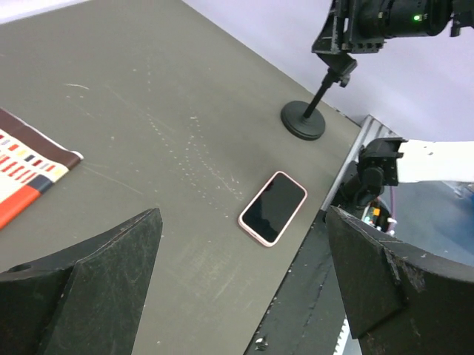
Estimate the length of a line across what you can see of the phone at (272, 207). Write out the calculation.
Real size ~ 7.5 cm
Edges: (257, 195), (290, 221)
Size in the image = sqrt((290 - 257)**2 + (221 - 195)**2) = 42 px
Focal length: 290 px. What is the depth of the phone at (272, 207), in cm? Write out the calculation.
Depth = focal length * real size / size in the image = 290 * 7.5 / 42 = 51.8 cm
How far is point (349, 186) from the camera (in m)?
0.57
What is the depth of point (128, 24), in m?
0.67
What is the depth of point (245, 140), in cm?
60.0
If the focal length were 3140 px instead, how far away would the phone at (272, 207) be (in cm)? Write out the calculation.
Depth = focal length * real size / size in the image = 3140 * 7.5 / 42 = 560.7 cm
